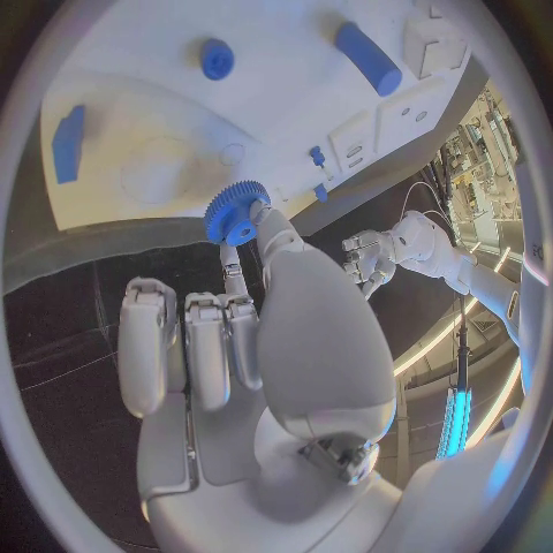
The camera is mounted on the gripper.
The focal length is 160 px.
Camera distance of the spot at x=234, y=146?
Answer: It's 11.5 cm away.
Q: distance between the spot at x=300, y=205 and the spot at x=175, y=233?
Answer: Best guess: 24.9 cm.
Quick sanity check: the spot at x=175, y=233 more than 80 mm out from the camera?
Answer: Yes.
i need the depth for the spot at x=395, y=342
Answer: About 104.7 cm from the camera.
